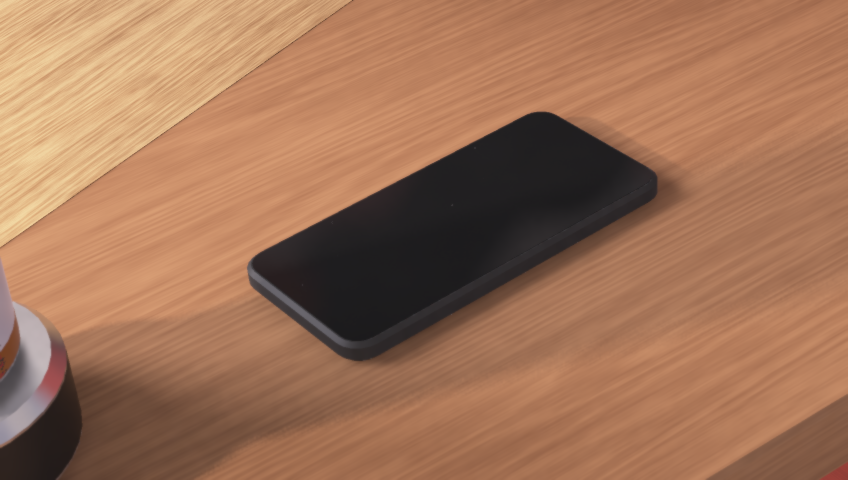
Q1. What is the depth value of the phone at (449, 234)?
a) 67.0 centimetres b) 31.7 centimetres
A1. a)

Q2. Is the separation between point (760, 123) and the camera under 130 centimetres?
a) Yes b) No
A2. a)

Q3. Does the camera see point (46, 469) from a shorter distance than point (416, 159)?
a) Yes b) No
A3. a)

Q4. How far off is point (425, 283) from whoever took this picture?
a) 64.9 centimetres b) 29.4 centimetres c) 43.7 centimetres d) 19.8 centimetres
A4. a)

Q5. Guess how far point (15, 380) is from the lens.
a) 12.2 centimetres b) 5.6 centimetres c) 58.2 centimetres d) 26.6 centimetres
A5. c)

Q6. Depth reading at point (361, 311)?
a) 29.1 centimetres b) 63.9 centimetres
A6. b)

Q7. The phone at (449, 234) and point (46, 469): distance?
a) 16.6 centimetres b) 11.0 centimetres
A7. a)

